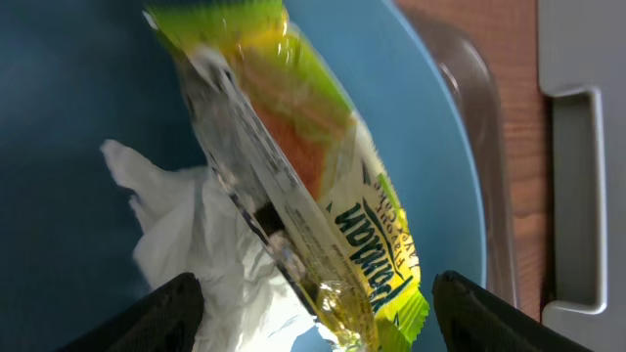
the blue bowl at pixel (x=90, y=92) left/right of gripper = Left
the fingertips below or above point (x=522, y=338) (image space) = Above
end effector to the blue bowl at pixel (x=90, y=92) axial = 0.035 metres
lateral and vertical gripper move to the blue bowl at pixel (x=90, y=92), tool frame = Left: 0.074 metres / up: 0.051 metres
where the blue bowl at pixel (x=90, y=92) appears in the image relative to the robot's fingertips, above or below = Above
